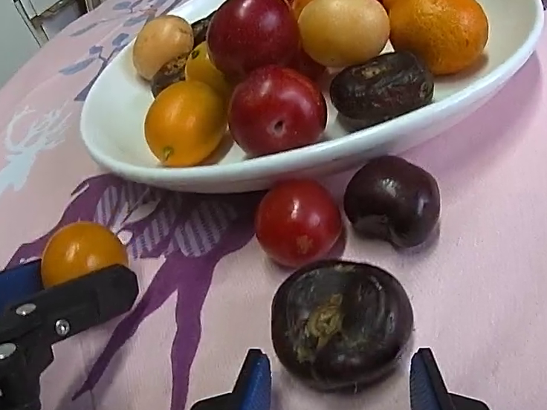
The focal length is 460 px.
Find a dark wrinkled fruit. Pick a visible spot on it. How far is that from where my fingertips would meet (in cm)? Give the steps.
Where the fingertips would meet: at (345, 374), depth ≈ 12.9 cm
Dark wrinkled fruit: at (343, 324), depth ≈ 11.8 cm
Ahead = object depth − fingertip depth = 11.8 − 12.9 = -1.1 cm
Right of the fingertips ≈ -0.1 cm
Down from the fingertips ≈ -1.7 cm
Total distance = √(ahead² + right² + down²) = √((-1.1)² + (-0.1)² + (-1.7)²) = 2.0 cm
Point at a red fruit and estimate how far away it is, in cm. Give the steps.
Position in the image: (299, 221)
Opposite edges: (256, 237), (339, 207)
Size in pixels = √((339 − 256)² + (237 − 207)²) = 88 px
Actual size ≈ 2.9 cm
Distance from the camera = focal length × actual size / size in pixels = 460 × 2.9 / 88 = 15.2 cm
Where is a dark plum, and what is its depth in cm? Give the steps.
Position in the image: (392, 201)
Opposite edges: (347, 184), (439, 218)
Size in pixels = √((439 − 347)² + (218 − 184)²) = 98 px
Actual size ≈ 3.2 cm
Distance from the camera = focal length × actual size / size in pixels = 460 × 3.2 / 98 = 15.0 cm
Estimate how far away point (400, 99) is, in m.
0.168
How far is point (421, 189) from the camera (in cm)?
14.6
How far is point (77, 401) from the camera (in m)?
0.146
